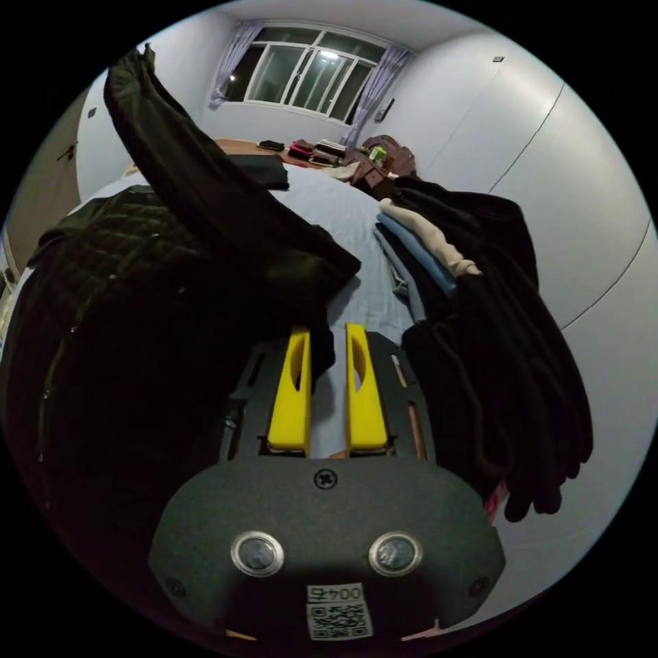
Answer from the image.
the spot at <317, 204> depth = 41.4 centimeters
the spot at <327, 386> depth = 20.8 centimeters
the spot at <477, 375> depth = 17.1 centimeters
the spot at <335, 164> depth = 157.9 centimeters
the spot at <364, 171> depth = 116.9 centimeters
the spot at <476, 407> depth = 16.0 centimeters
